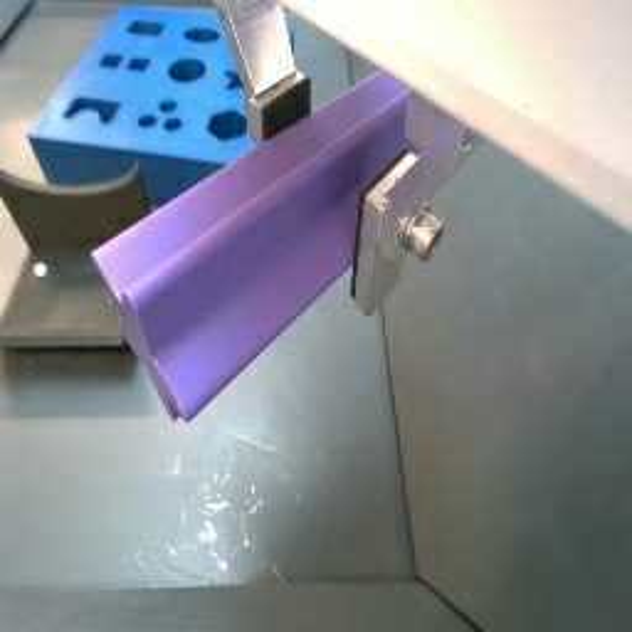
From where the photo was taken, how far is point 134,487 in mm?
267

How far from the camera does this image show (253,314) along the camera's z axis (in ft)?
0.353

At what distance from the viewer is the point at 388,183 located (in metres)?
0.103

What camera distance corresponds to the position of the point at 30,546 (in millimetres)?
247

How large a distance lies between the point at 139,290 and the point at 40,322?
29.5 centimetres

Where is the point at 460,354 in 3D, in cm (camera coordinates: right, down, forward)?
(10.5, 2.0, 26.7)

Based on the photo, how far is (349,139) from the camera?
124 millimetres

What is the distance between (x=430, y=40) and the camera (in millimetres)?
64

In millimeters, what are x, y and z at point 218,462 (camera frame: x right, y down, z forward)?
(-65, 80, 277)

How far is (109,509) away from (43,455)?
2.45 inches

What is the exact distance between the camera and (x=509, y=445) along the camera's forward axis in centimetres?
22.3

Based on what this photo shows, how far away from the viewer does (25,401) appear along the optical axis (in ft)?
0.960

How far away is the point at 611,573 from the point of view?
173 mm

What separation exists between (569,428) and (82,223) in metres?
0.379

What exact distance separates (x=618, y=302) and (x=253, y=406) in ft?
0.778

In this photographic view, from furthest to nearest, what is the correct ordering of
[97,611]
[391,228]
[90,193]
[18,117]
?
[18,117]
[90,193]
[97,611]
[391,228]

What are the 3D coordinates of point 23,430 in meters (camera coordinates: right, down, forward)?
(-0.211, 0.064, 0.281)

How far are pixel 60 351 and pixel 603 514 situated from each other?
0.372m

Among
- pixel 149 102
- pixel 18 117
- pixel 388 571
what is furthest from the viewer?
pixel 18 117

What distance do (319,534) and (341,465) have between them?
0.132ft

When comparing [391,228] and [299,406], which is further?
[299,406]

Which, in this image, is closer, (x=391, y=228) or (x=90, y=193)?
(x=391, y=228)

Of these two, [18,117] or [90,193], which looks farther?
[18,117]
